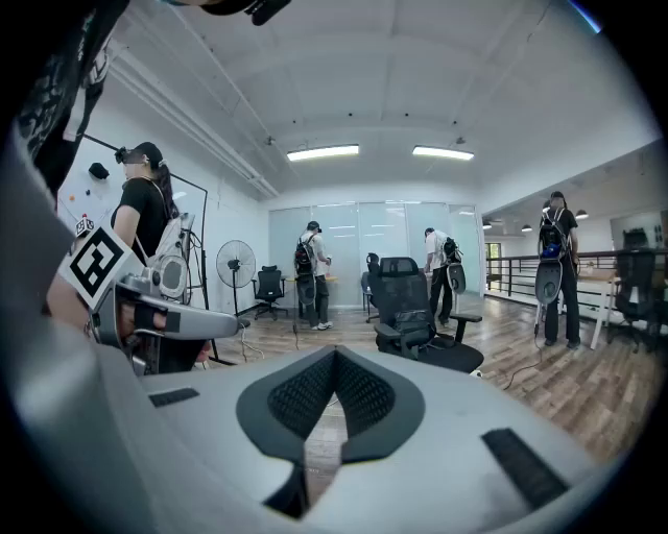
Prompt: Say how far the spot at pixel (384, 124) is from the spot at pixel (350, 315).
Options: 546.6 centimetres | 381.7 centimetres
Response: 381.7 centimetres

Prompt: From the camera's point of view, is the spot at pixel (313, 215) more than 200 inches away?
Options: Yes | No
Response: No

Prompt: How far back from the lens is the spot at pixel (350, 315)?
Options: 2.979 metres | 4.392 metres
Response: 2.979 metres

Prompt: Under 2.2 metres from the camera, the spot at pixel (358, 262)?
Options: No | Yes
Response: No

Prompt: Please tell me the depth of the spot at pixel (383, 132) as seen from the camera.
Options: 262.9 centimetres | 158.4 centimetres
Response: 262.9 centimetres

